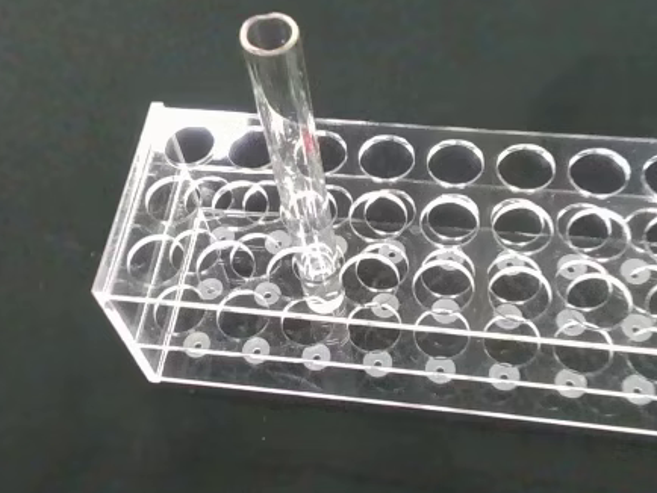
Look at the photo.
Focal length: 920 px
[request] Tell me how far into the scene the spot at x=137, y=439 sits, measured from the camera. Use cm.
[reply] That's 35.2 centimeters.
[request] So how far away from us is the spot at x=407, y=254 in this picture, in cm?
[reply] Looks like 32.3 centimeters.
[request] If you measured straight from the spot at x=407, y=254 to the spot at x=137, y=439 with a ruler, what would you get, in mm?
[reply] About 126 millimeters apart.
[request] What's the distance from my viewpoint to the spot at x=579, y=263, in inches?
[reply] Around 12.4 inches.
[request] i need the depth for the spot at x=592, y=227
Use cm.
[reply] 32.0 centimeters, roughly.
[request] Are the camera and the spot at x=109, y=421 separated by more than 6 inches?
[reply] Yes
